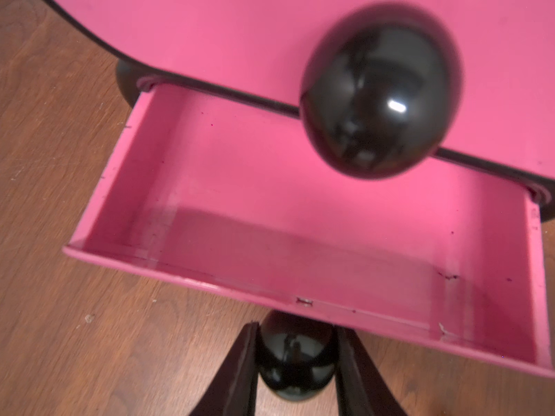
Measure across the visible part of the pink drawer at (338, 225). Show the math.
Real size ≈ 16.8 cm
Edge pixels: (105, 167), (544, 277)
Apparent size = √((544 - 105)² + (277 - 167)²) = 453 px
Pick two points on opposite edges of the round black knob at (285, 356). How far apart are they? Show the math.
Real size ≈ 2.8 cm
Edge pixels: (256, 349), (335, 368)
Apparent size = √((335 - 256)² + (368 - 349)²) = 81 px
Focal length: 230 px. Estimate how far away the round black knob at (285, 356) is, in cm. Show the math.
Distance = focal length · real size / apparent size = 230 · 2.8 / 81 = 8.0 cm
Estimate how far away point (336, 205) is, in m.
0.109
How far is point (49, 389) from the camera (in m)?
0.151
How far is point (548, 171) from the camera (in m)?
0.077
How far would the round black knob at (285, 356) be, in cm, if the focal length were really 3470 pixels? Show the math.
Distance = focal length · real size / apparent size = 3470 · 2.8 / 81 = 120.0 cm
